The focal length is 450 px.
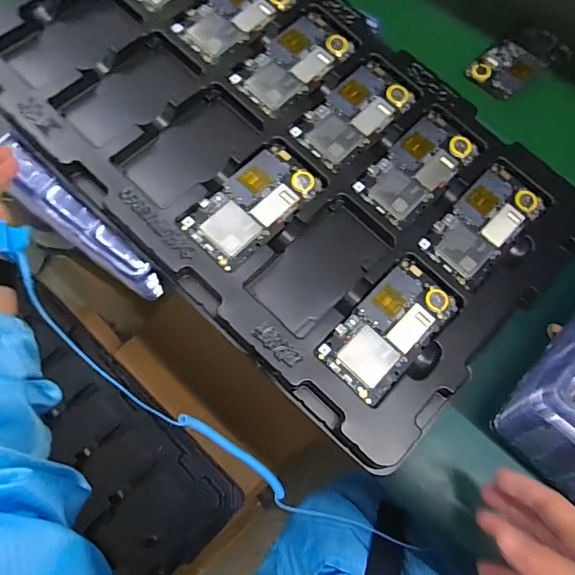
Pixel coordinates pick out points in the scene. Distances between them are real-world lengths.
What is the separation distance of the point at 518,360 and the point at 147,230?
0.35 m

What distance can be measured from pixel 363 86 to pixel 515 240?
21.7 cm

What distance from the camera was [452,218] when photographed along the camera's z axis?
438 millimetres

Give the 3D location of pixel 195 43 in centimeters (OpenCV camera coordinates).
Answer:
(-9.2, -24.6, 48.2)

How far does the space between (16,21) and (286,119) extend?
0.27 m

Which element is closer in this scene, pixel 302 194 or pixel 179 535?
pixel 302 194

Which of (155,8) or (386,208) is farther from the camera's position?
(155,8)

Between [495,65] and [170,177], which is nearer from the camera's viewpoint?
[170,177]

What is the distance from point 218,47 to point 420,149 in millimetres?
230

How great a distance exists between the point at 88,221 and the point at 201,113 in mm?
151

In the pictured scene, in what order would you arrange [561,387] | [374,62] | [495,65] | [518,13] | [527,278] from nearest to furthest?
1. [561,387]
2. [527,278]
3. [374,62]
4. [495,65]
5. [518,13]

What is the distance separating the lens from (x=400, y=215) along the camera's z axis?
0.44 metres

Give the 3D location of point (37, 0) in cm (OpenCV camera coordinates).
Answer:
(-24.4, -28.0, 47.5)

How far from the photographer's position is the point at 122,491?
64.3cm

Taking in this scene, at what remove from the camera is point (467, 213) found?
0.44 meters

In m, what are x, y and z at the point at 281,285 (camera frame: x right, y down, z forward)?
(-0.005, -0.001, 0.422)

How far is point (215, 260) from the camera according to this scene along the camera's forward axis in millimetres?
402

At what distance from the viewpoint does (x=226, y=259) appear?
1.324ft

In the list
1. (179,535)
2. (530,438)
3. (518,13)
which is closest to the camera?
(530,438)

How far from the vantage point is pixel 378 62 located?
484mm

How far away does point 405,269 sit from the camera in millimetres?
421

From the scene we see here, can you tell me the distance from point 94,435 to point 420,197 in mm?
571

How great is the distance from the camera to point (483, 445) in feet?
1.24
